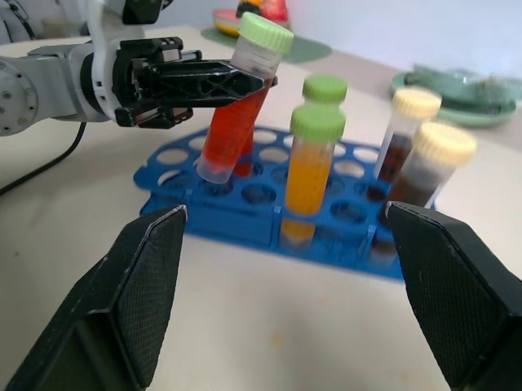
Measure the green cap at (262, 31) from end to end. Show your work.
Real size ≈ 3.1 cm
Edges: (240, 21), (290, 45)
Size in pixels = √((290 − 240)² + (45 − 21)²) = 55 px
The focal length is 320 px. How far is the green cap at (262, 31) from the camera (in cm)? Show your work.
Distance = focal length × real size / size in pixels = 320 × 3.1 / 55 = 18.0 cm
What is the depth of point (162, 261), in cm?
8.0
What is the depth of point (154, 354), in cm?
7.3
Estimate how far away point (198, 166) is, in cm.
24.9
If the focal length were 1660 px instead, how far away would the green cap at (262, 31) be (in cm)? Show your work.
Distance = focal length × real size / size in pixels = 1660 × 3.1 / 55 = 93.6 cm
